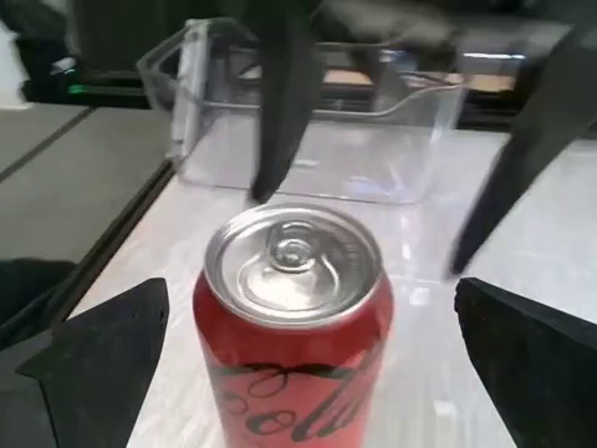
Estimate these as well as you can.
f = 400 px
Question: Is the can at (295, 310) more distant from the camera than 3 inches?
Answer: yes

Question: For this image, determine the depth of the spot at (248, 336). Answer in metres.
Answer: Roughly 0.101 metres.

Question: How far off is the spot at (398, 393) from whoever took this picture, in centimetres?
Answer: It's roughly 22.5 centimetres from the lens.

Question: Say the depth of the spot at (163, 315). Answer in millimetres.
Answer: It's roughly 103 millimetres from the lens.

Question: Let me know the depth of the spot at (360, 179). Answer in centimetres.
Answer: It's roughly 34.8 centimetres from the lens.

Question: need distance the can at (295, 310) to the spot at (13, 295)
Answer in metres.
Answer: Approximately 0.267 metres.

